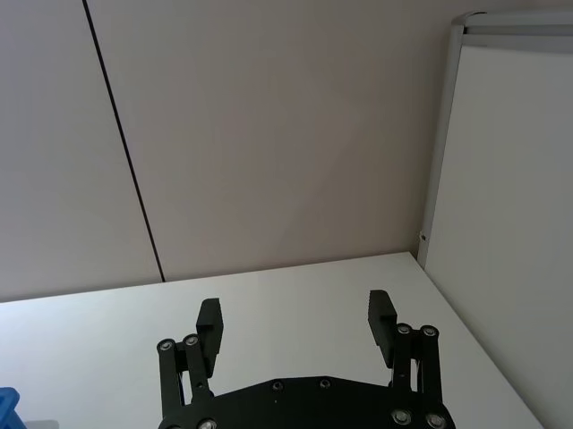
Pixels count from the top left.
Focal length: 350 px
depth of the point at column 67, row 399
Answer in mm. 409 millimetres.
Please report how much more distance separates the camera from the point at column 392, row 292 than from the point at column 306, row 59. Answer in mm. 89 millimetres.
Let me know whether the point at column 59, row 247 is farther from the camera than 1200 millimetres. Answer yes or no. No.
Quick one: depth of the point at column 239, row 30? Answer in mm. 413 millimetres.
